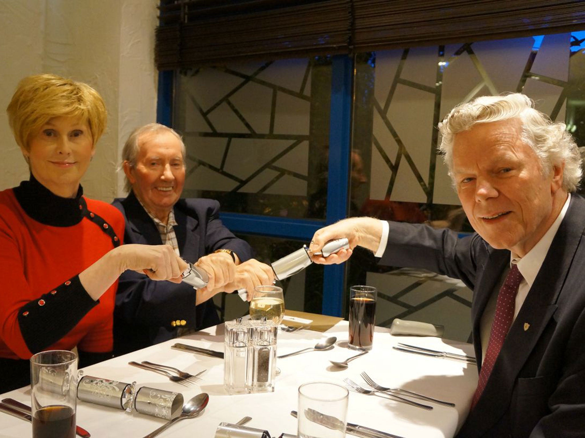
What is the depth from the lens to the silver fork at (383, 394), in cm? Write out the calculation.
Edges: (344, 382), (431, 409)
Actual size across the line of sight: about 22.4 cm
Size in the image = sqrt((431 - 344)^2 + (409 - 382)^2) = 91 px
Focal length: about 520 px
Depth = focal length * actual size / size in the image = 520 * 22.4 / 91 = 128.0 cm
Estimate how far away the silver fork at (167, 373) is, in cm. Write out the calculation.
Edges: (131, 361), (185, 381)
Actual size across the line of sight: about 14.8 cm
Size in the image = sqrt((185 - 131)^2 + (381 - 361)^2) = 58 px
Depth = focal length * actual size / size in the image = 520 * 14.8 / 58 = 132.7 cm
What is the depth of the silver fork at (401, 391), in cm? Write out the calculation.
Edges: (360, 374), (454, 407)
Actual size across the line of sight: about 24.7 cm
Size in the image = sqrt((454 - 360)^2 + (407 - 374)^2) = 100 px
Depth = focal length * actual size / size in the image = 520 * 24.7 / 100 = 128.4 cm
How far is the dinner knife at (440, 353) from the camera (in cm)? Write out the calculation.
Edges: (396, 346), (476, 361)
Actual size across the line of sight: about 24.7 cm
Size in the image = sqrt((476 - 396)^2 + (361 - 346)^2) = 81 px
Depth = focal length * actual size / size in the image = 520 * 24.7 / 81 = 158.6 cm
